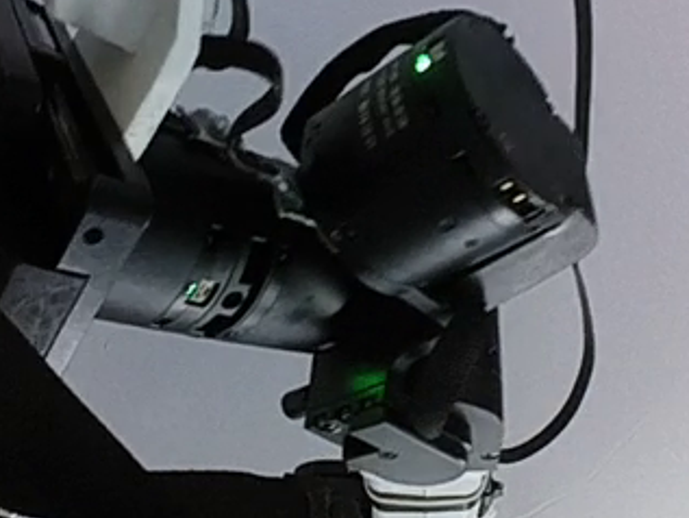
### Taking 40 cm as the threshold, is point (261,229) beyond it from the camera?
no

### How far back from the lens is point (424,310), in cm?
20.7 cm

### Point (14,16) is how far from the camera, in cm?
15.7 cm

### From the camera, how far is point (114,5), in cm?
13.6 cm

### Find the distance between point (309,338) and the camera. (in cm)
21.9 cm

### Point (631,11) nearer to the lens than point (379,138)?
no

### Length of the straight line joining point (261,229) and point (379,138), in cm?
4.0 cm

